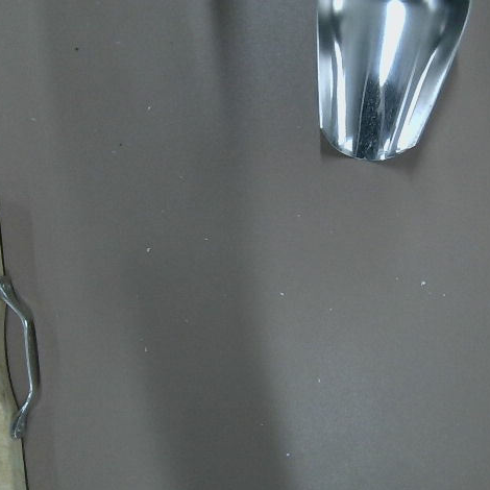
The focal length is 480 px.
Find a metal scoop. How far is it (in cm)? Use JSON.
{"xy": [385, 51], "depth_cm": 31.9}
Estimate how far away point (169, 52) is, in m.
0.35
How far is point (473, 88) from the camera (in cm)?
34.6
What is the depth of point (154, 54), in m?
0.35
